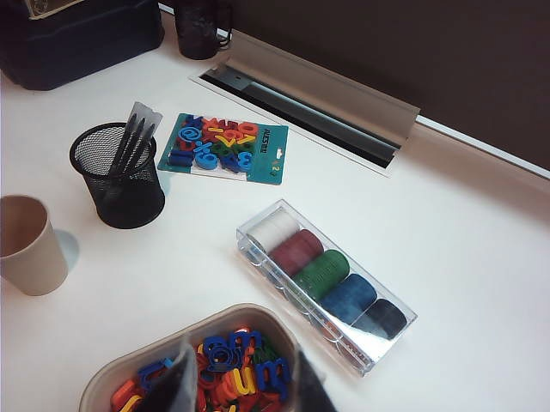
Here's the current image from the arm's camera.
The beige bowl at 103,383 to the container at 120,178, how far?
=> 20.0 cm.
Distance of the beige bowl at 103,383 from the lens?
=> 33.7 cm.
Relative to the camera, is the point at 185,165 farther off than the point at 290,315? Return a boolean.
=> True
